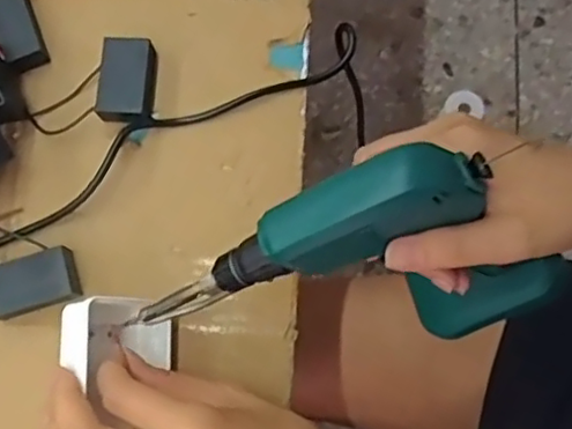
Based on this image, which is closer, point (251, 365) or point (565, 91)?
point (251, 365)

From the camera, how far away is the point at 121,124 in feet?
1.349

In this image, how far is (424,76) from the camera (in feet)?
3.907

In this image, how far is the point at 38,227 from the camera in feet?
1.340

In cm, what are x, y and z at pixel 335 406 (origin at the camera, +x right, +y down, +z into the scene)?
(3.8, 14.8, 53.6)

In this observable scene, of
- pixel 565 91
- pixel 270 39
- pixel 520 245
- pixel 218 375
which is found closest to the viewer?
pixel 520 245

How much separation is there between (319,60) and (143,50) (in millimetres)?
772

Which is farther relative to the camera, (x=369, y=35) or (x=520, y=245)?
(x=369, y=35)

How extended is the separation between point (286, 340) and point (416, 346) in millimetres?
143

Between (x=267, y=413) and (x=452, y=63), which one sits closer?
(x=267, y=413)

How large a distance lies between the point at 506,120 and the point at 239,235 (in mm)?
886

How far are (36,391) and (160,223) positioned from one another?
11.8cm

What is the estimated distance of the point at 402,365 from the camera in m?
0.504

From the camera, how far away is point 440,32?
1205 millimetres

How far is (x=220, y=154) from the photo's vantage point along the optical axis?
0.413 m

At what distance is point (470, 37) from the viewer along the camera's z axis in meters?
1.201

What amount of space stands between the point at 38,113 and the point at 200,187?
0.112 metres

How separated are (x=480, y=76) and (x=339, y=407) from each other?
81.2cm

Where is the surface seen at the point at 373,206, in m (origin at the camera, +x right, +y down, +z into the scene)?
(0.036, -0.003, 0.286)

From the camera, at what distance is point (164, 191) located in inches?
16.14

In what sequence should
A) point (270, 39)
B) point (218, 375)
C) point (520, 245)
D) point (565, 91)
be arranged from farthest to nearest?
point (565, 91), point (270, 39), point (218, 375), point (520, 245)

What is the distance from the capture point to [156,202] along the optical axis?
0.409m

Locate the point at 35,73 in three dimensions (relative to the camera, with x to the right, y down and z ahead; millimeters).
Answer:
(-156, -88, 431)
